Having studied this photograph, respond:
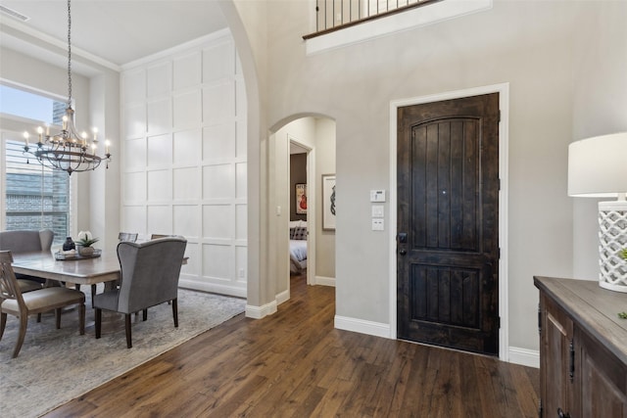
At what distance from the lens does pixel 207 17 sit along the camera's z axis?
4.11m

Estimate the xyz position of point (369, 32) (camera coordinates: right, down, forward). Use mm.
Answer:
(576, -1804, 3076)

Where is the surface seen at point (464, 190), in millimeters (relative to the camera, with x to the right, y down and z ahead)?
(1352, -166, 2686)

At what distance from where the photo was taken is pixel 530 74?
97.3 inches

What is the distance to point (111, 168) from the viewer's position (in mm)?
5477

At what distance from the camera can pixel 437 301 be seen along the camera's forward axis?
2.81 m

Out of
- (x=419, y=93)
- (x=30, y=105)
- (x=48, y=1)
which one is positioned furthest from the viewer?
(x=30, y=105)

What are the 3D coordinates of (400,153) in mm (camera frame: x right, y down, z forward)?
(851, -548, 2951)

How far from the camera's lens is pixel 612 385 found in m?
0.86

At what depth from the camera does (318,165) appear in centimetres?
516

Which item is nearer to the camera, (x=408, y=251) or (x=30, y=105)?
(x=408, y=251)

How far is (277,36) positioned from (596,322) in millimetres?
3823

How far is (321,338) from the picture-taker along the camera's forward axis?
3029 mm

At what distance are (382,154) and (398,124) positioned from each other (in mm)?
317

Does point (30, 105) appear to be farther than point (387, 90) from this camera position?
Yes

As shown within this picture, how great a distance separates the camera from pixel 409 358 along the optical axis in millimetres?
2609

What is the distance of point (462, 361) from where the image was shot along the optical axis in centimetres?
254

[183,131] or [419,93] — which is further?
[183,131]

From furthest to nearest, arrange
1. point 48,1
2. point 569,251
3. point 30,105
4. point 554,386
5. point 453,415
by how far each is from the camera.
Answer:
point 30,105 > point 48,1 > point 569,251 > point 453,415 > point 554,386

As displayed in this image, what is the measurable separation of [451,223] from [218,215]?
3290 millimetres

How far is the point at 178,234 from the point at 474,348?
4416mm

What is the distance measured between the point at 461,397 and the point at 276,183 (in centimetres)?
294

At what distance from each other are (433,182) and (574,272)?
4.14ft
